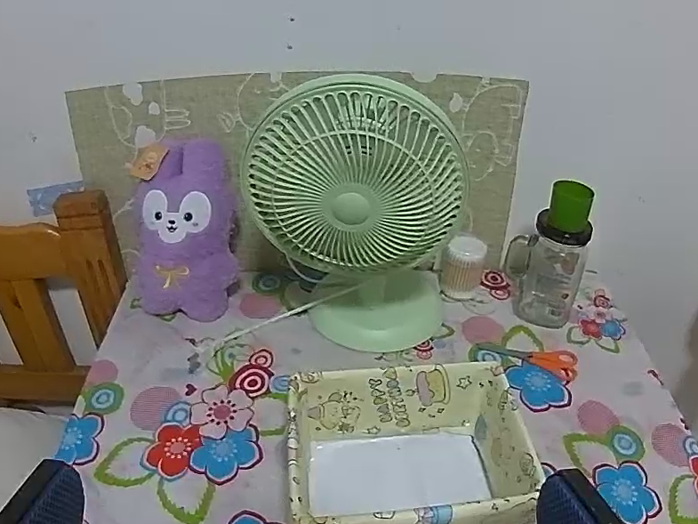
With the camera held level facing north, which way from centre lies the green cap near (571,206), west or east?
east
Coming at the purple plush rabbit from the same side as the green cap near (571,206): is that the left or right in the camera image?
right
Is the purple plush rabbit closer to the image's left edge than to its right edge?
yes
